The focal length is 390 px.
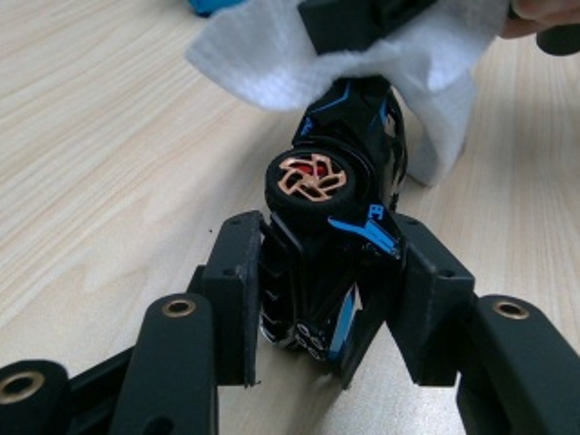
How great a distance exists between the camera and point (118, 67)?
238mm

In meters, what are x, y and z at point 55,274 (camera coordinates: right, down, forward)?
(-0.086, 0.021, 0.143)

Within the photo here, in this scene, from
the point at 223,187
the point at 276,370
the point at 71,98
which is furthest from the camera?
the point at 71,98

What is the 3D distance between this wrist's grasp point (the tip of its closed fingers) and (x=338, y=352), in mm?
31

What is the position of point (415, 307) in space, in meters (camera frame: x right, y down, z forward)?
(0.025, 0.017, 0.077)

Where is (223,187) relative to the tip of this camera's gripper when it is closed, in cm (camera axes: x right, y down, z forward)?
(-3.8, -2.1, 6.6)

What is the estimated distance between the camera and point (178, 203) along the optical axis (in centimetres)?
17.1

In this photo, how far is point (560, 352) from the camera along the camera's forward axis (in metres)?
0.06

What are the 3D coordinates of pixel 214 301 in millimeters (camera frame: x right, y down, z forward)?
(-13, 15, 70)

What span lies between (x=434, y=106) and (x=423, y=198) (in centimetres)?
6.8

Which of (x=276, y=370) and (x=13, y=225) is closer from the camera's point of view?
(x=276, y=370)

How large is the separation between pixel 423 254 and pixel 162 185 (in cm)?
13.2

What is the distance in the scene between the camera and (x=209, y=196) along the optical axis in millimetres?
175

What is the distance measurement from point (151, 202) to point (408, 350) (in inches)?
5.03

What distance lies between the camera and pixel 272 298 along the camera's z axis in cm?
9.3

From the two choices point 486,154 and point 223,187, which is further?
point 486,154

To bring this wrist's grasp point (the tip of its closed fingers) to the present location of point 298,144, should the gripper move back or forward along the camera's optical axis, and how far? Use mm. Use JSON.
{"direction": "back", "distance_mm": 23}

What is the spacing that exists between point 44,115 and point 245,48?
151mm

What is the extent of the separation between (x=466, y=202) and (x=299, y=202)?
140 millimetres

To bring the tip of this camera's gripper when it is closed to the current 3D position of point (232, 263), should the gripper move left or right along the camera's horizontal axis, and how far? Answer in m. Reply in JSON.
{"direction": "left", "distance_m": 0.019}

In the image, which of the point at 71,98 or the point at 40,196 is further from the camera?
the point at 71,98

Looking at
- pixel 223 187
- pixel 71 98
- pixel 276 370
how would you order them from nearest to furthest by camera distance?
pixel 276 370 → pixel 223 187 → pixel 71 98

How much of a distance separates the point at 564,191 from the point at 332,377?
0.524 feet

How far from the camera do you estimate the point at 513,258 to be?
169 millimetres

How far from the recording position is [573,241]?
17.8 centimetres

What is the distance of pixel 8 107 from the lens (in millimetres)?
203

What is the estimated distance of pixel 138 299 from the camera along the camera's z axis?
140mm
